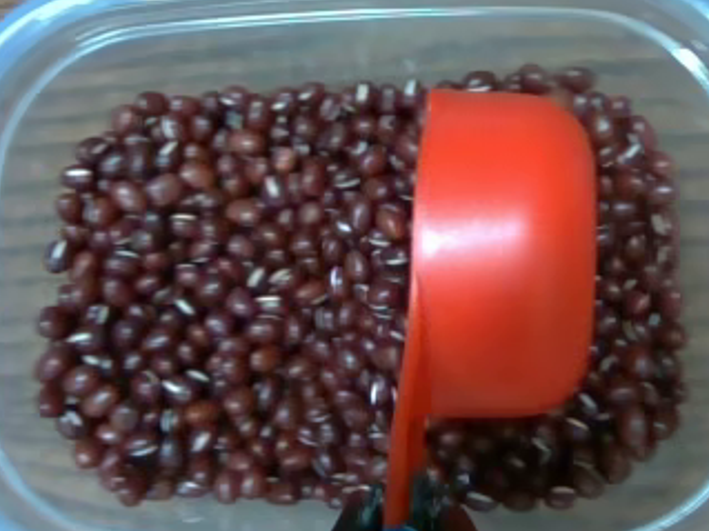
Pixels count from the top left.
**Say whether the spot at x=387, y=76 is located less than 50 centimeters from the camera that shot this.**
yes

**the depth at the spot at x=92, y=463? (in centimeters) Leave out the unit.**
15

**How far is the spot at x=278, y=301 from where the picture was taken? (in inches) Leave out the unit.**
6

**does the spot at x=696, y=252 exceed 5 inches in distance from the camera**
yes

